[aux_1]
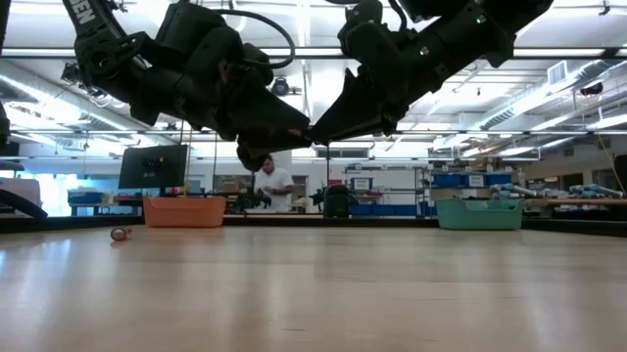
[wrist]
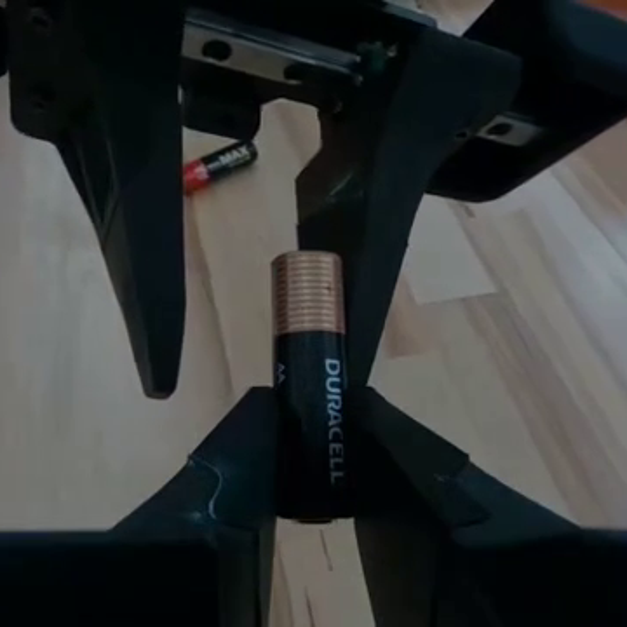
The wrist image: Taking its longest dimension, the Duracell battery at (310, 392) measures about 48 mm.
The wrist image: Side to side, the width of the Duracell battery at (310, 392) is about 12 mm.
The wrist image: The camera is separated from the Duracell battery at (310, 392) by 98 mm.
